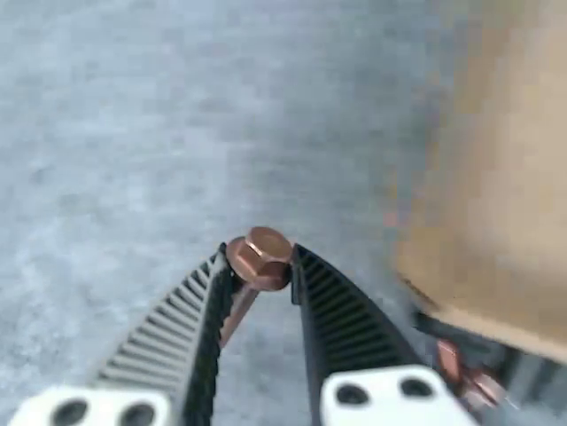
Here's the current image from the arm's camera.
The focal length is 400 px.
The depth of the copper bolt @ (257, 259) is 110 millimetres.
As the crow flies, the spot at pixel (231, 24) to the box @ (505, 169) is 128 millimetres.
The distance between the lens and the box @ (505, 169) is 172 millimetres.
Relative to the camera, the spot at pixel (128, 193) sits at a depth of 160 millimetres.
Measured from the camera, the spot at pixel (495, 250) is 175 millimetres away.
